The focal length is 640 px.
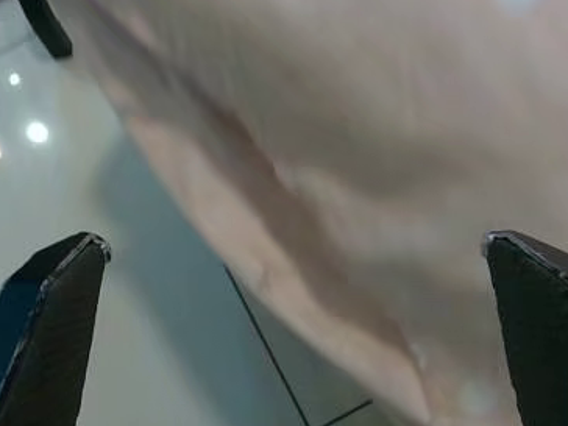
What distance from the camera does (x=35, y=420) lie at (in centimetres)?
7.9

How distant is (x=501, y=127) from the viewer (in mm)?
182

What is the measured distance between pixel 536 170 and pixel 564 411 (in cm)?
10.3

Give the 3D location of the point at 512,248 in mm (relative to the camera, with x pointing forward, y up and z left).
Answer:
(109, -6, -38)

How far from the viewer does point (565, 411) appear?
8.9cm

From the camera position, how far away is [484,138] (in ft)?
0.610

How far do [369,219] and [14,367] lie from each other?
17.8 centimetres

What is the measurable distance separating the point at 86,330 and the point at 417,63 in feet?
0.436

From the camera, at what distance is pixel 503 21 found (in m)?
0.178

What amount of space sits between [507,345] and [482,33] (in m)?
0.104

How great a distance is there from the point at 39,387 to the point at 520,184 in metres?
0.145

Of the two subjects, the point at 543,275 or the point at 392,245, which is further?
the point at 392,245

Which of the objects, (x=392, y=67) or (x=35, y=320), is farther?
(x=392, y=67)

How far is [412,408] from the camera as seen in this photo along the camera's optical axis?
0.267 meters

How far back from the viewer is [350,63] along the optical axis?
209 mm

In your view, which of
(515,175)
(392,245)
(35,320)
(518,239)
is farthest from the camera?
(392,245)

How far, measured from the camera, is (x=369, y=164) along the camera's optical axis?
0.735ft

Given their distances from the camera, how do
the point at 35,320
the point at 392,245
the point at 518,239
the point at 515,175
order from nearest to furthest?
the point at 35,320 → the point at 518,239 → the point at 515,175 → the point at 392,245

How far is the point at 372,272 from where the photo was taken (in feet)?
0.856

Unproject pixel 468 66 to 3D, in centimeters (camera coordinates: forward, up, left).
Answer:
(18.4, 4.2, -5.3)

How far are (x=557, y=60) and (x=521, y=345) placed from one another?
10.0cm

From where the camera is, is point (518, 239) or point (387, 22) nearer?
point (518, 239)

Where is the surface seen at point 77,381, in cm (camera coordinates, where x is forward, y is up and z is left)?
(9.7, -2.6, 3.2)
